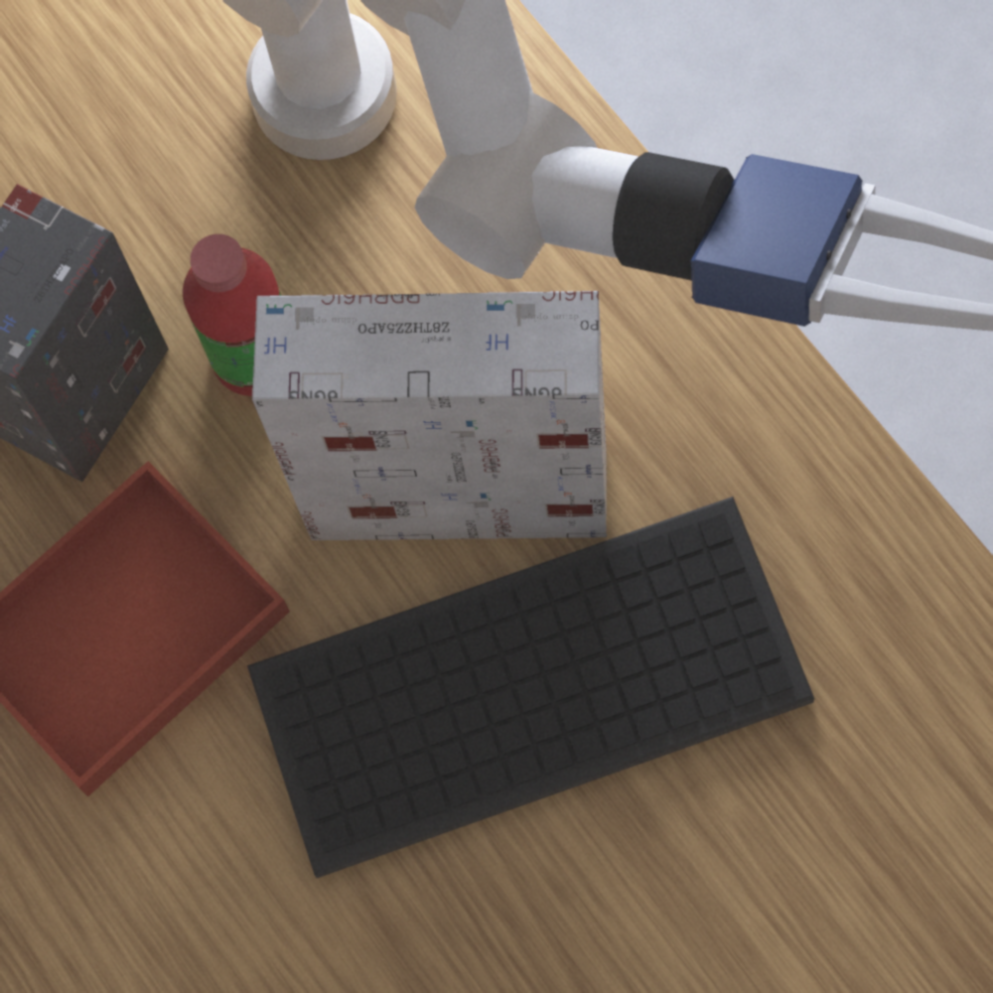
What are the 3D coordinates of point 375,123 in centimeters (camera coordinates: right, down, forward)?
(-7.5, -23.2, 151.7)

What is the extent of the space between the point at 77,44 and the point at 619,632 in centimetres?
53.0

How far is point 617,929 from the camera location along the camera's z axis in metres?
1.364

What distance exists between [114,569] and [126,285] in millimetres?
174

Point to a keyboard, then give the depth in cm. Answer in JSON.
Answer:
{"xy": [527, 686], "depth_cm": 139.5}

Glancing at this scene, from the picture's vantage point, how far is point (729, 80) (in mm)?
2592

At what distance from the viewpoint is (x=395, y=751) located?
139.1 centimetres

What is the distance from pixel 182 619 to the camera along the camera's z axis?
1.436 m

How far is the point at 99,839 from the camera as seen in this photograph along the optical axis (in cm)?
139.8

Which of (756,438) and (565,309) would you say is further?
(756,438)

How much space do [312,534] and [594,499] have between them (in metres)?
0.177

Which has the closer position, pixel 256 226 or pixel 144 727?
pixel 144 727

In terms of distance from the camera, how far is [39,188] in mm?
1538

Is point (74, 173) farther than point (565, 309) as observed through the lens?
Yes

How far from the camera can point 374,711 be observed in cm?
139.6

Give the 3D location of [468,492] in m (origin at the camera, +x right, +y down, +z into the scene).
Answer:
(-0.016, -0.002, 1.365)

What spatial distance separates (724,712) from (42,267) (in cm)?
45.6

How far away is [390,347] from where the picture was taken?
48.73 inches

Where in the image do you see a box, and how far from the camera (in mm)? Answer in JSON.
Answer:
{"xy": [436, 413], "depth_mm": 1250}
